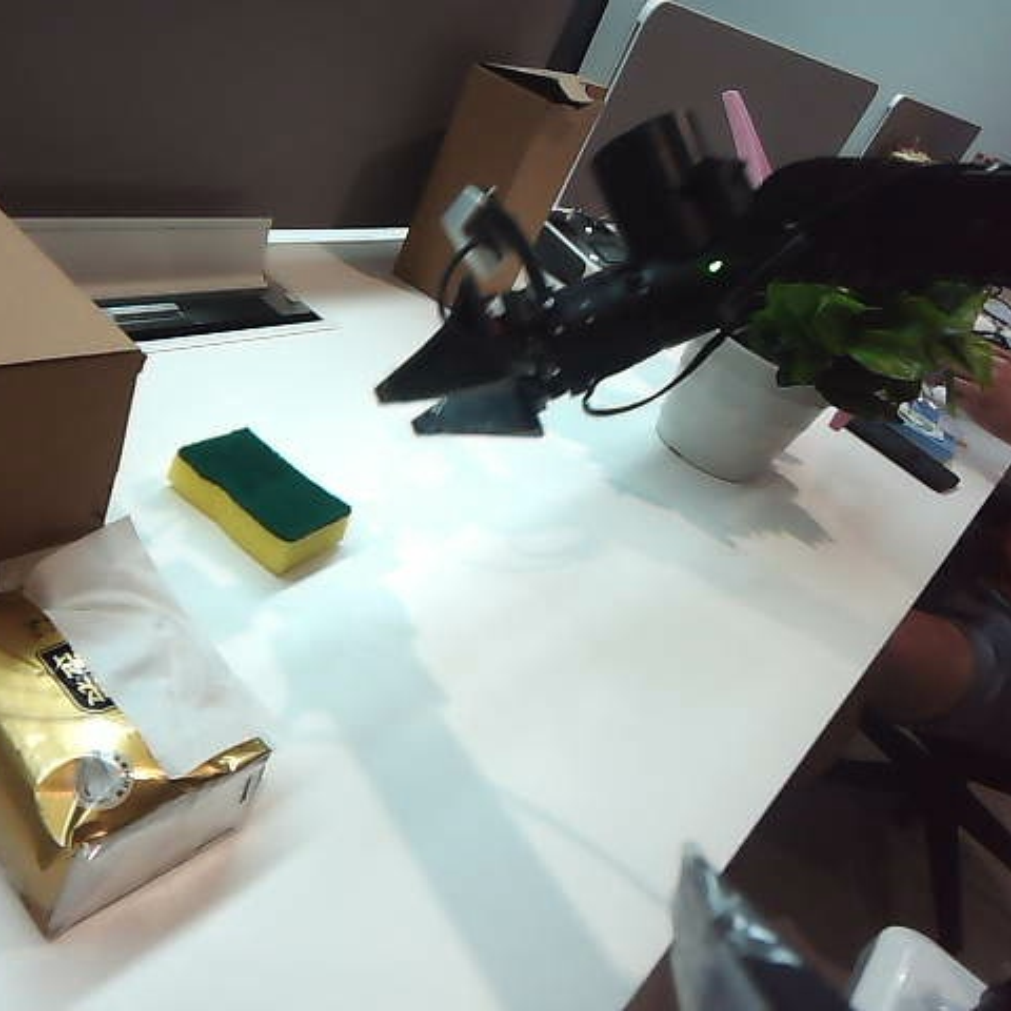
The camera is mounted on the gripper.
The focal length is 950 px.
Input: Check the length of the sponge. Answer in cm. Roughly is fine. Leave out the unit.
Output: 11
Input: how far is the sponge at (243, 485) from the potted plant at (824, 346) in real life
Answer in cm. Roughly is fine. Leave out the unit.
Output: 52
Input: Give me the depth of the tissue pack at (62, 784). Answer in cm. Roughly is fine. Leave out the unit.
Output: 37
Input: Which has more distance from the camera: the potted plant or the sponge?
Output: potted plant
